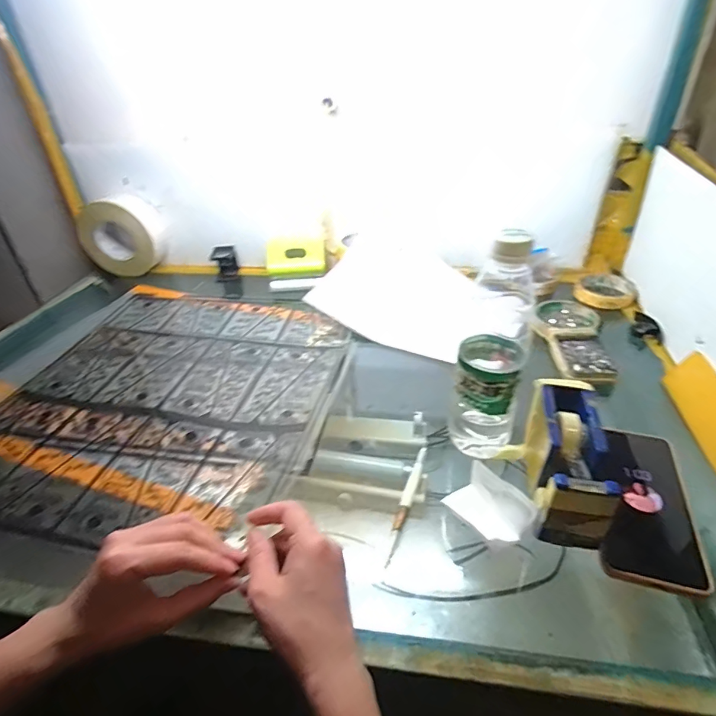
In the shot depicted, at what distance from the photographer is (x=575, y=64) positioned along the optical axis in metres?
0.653

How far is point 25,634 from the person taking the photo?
0.314 metres

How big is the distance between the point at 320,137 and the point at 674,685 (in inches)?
35.57

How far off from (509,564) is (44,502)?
0.512 meters

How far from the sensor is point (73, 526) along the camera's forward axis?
0.417 metres

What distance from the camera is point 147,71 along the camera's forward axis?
24.89 inches

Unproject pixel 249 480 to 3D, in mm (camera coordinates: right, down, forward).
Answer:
(-108, 122, 446)

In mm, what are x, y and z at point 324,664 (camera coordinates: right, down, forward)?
(-21, 190, 277)

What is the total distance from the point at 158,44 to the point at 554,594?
85.6cm

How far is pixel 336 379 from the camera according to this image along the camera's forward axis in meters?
0.563

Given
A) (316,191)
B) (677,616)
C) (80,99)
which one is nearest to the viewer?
(677,616)

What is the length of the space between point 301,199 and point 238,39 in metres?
0.324

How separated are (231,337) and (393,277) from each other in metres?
0.281

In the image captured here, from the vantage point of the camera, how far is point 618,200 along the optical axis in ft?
2.396

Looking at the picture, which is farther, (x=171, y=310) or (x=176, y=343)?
(x=171, y=310)

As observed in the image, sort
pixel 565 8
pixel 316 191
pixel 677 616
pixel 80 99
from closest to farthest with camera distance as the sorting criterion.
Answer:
1. pixel 677 616
2. pixel 565 8
3. pixel 80 99
4. pixel 316 191

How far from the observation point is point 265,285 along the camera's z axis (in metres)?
0.821

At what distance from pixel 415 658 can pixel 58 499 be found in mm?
367

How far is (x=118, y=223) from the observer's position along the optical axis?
87.0 cm

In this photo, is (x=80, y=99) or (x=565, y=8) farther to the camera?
(x=80, y=99)

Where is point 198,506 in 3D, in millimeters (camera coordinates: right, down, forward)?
(-151, 140, 423)

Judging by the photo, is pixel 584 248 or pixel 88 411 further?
pixel 584 248

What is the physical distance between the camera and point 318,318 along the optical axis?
70.6cm
